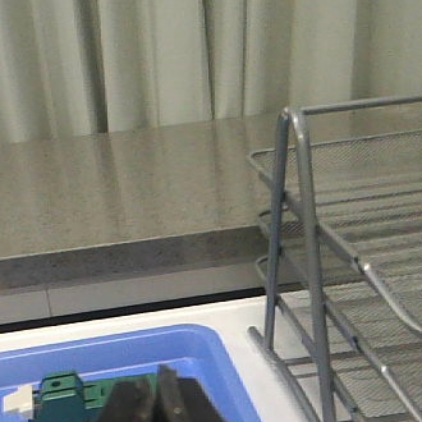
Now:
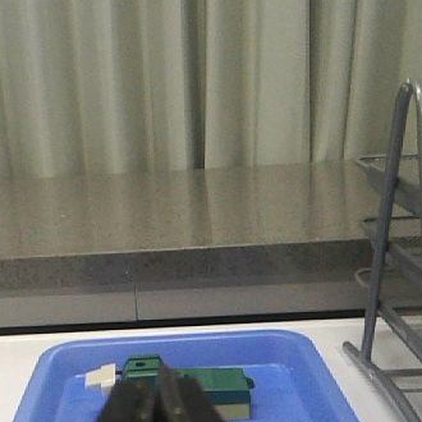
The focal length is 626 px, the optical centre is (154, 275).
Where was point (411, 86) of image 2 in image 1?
[289, 115]
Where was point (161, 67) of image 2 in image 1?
[54, 28]
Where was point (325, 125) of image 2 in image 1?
[224, 82]
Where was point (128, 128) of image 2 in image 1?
[25, 95]
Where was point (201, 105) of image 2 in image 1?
[99, 67]
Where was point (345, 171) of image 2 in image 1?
[248, 132]
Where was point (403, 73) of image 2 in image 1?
[297, 25]
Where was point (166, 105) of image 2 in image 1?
[63, 69]
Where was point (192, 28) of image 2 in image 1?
out of view
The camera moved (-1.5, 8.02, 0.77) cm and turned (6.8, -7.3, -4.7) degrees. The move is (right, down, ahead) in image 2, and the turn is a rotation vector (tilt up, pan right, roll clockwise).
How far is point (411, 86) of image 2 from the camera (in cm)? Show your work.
Same point in image 1: (289, 115)
Lens distortion: small
Without the rotation = (289, 115) rotated by (-6.8, 7.3, 4.7) degrees = (381, 203)
Disparity in y = 203 - 86 = 117 px
Pixels from centre = 203 - 275 = -72 px
Depth = (focal length * move down - pixels from centre * move ahead) / disparity = (626 * 8.02 - (-72) * 0.77) / 117 = (5020.52 - (-55.44)) / 117 = 5075.96 / 117 = 43.4 cm
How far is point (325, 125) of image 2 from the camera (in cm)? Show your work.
Same point in image 1: (224, 82)
Lens distortion: small
Without the rotation = (224, 82) rotated by (-6.8, 7.3, 4.7) degrees = (316, 167)
Disparity in y = 167 - 125 = 42 px
Pixels from centre = 167 - 275 = -108 px
Depth = (focal length * move down - pixels from centre * move ahead) / disparity = (626 * 8.02 - (-108) * 0.77) / 42 = (5020.52 - (-83.16)) / 42 = 5103.68 / 42 = 121.5 cm
